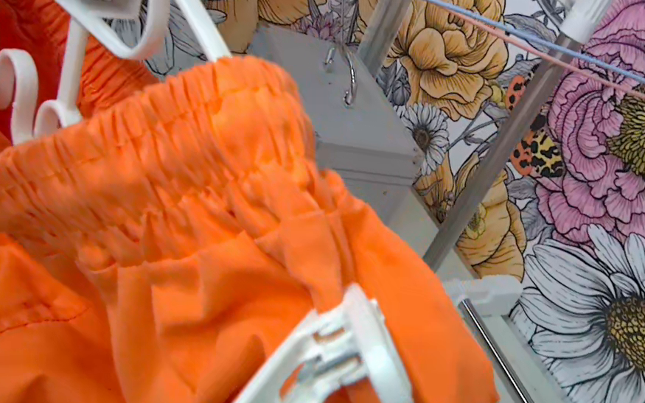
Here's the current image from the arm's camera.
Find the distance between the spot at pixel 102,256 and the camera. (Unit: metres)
0.153m.

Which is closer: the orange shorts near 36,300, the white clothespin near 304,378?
The white clothespin is nearer.

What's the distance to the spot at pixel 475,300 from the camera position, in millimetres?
636mm.

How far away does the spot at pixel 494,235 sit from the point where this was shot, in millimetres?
731mm, roughly.

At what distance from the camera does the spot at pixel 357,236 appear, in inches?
Roughly 5.1in.

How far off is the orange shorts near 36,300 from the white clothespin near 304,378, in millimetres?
They're about 161mm apart.

